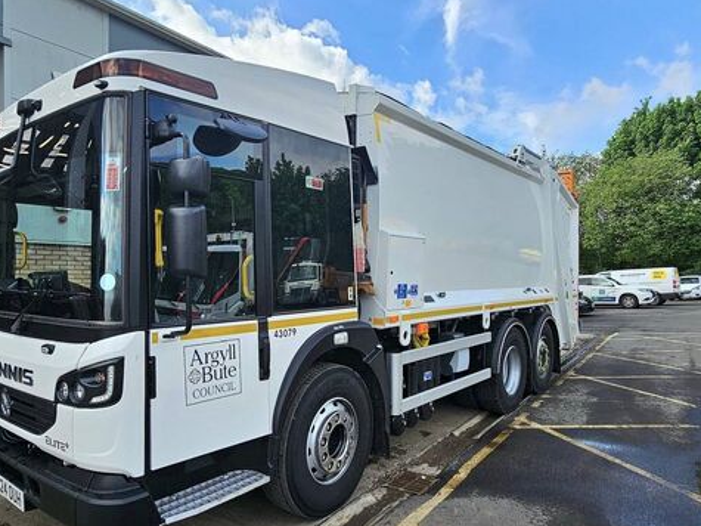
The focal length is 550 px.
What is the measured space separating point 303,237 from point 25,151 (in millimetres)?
1709

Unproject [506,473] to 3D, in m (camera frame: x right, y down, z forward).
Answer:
(1.33, 1.79, 4.79)

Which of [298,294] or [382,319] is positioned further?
[382,319]

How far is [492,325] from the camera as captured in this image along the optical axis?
22.1ft

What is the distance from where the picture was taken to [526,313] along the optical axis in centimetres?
770

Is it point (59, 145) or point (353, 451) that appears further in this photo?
point (353, 451)

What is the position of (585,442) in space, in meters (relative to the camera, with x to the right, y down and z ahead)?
(2.36, 1.81, 5.71)

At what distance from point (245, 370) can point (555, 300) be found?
22.0 feet

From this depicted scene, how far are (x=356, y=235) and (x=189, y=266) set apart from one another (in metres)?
1.93

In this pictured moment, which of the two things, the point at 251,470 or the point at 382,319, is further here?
the point at 382,319

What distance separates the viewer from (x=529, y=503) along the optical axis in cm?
422

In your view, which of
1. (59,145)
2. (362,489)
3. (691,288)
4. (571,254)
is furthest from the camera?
(691,288)

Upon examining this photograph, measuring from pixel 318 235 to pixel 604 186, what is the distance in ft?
122

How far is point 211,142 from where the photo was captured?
301 cm

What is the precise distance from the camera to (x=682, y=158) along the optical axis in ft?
126

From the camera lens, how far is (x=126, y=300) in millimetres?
2553

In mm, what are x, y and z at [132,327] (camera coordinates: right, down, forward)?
(-1028, 301, 2544)

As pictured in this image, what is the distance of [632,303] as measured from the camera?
88.9 ft

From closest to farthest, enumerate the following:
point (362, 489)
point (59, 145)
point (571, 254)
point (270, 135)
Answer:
point (59, 145), point (270, 135), point (362, 489), point (571, 254)

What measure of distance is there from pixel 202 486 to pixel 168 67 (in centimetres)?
225

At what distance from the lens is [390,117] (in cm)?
458

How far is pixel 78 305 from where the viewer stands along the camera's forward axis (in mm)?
2646

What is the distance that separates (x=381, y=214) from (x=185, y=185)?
6.83 ft
